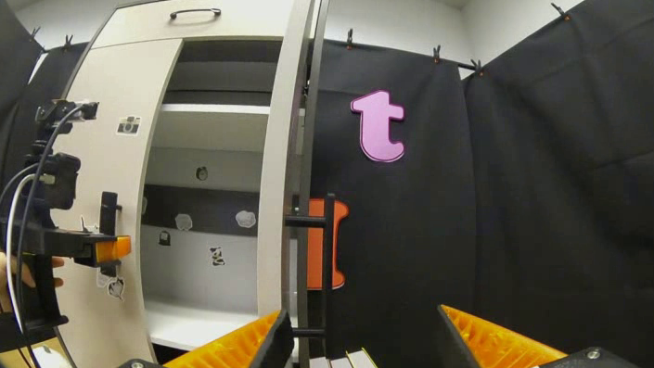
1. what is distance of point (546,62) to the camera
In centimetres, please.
Point (546,62) sits about 76.6cm away.
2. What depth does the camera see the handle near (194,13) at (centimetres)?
Roughly 38.9cm from the viewpoint.
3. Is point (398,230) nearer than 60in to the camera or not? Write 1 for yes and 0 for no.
1
